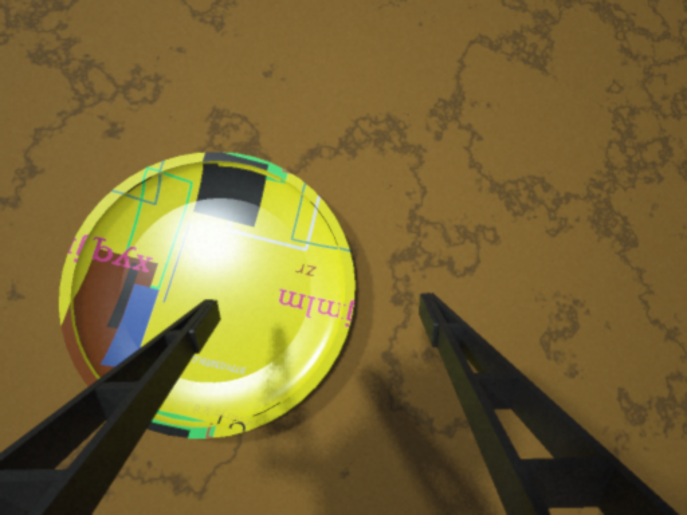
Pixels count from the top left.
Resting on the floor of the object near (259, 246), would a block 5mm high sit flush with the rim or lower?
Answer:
Yes.
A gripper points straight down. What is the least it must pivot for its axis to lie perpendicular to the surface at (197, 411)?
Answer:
23°.
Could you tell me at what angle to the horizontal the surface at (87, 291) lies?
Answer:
25°.
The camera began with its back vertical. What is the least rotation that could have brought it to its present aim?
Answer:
80°.
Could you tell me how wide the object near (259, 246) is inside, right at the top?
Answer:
122mm.
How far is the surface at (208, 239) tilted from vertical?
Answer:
90°.
